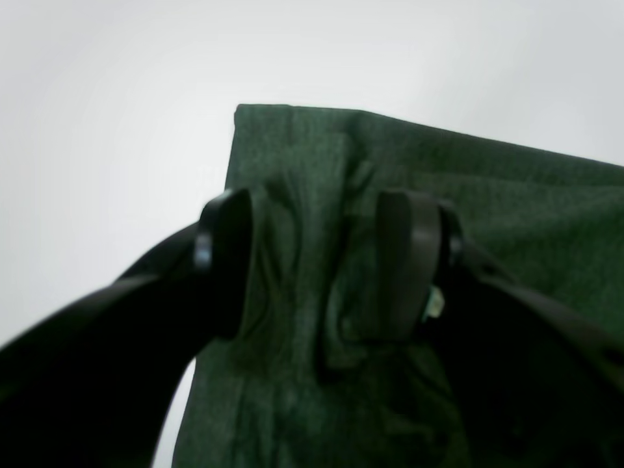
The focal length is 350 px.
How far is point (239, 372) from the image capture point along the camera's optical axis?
0.421 feet

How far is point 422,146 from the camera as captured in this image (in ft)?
0.441

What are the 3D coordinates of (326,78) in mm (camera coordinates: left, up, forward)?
(-6, 66, 149)

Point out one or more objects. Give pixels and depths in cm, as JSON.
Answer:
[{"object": "white worktop", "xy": [100, 97], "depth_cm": 15.6}, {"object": "T-shirt", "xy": [554, 260], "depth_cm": 12.6}]

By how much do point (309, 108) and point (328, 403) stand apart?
110 mm

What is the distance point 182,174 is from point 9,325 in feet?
0.323

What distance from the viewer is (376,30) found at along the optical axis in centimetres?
14.9

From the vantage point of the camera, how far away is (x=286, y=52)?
0.495 ft

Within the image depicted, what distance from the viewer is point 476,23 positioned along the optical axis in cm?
14.6

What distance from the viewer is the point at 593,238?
12.6cm

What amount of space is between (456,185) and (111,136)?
144 mm

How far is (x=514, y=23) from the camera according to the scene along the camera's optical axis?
14.5 cm

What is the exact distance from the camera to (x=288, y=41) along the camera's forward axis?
0.151m

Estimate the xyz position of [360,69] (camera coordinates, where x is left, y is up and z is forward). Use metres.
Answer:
(-0.021, 0.069, 0.148)

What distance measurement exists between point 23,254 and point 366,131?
0.154 m
